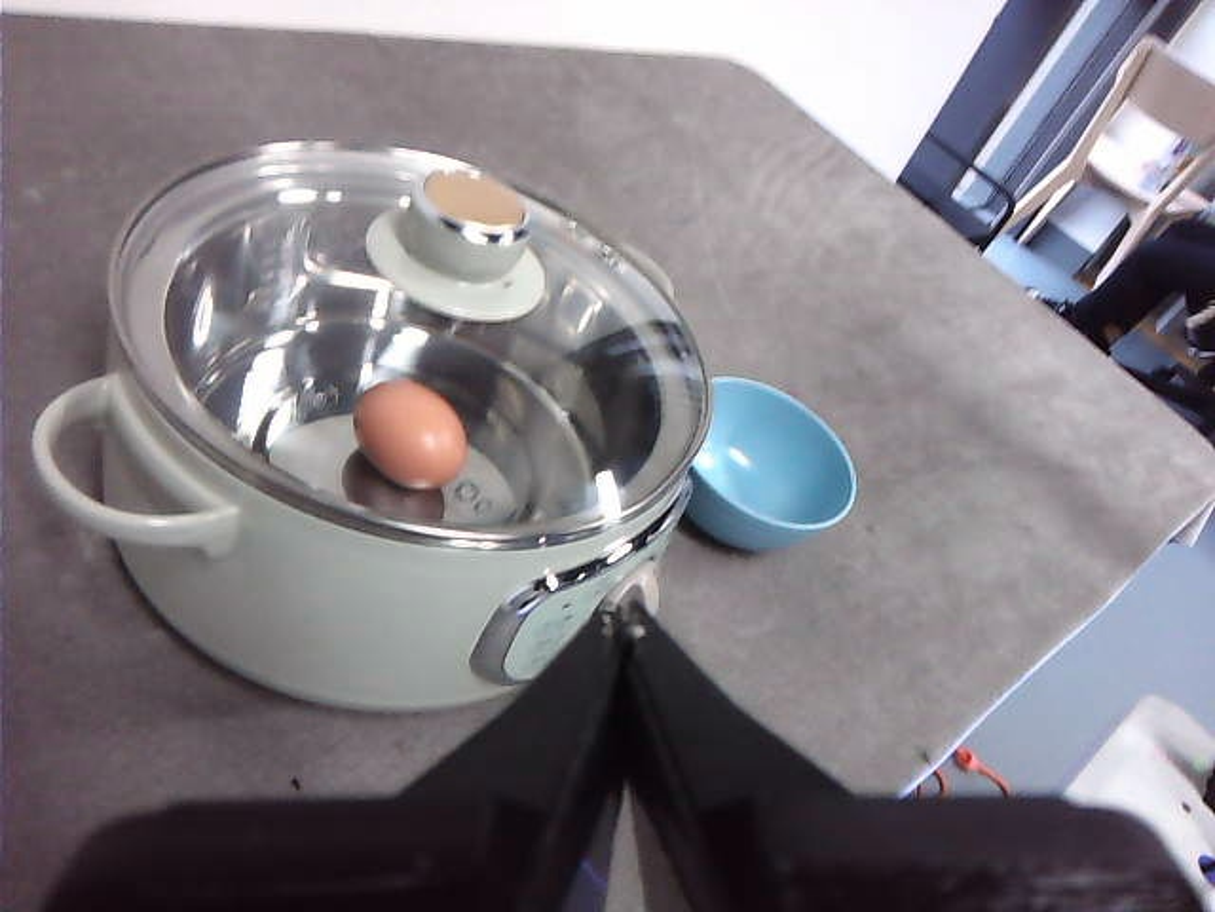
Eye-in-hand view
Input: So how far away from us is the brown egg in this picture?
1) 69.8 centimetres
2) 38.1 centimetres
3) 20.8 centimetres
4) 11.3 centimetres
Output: 2
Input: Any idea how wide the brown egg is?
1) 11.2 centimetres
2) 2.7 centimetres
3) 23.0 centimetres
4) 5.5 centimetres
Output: 4
